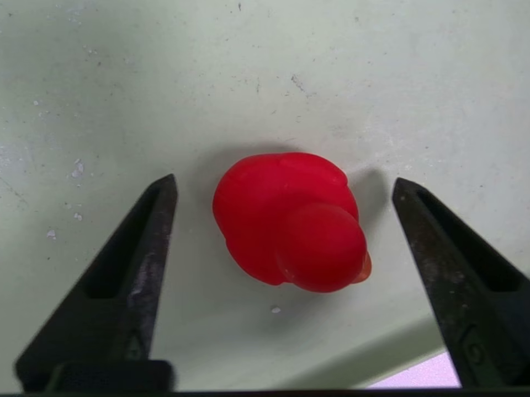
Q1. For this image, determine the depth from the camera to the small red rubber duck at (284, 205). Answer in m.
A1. 0.110 metres

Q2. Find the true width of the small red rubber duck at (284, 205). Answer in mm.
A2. 44 millimetres

